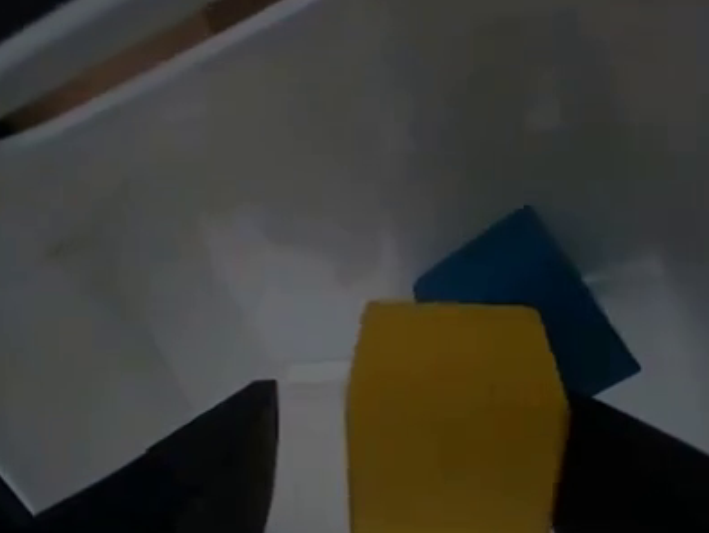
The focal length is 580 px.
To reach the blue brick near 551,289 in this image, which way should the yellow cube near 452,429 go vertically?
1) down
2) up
2)

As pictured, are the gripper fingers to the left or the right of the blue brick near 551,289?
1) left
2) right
1)

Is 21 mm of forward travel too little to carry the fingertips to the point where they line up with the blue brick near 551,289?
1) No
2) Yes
1)

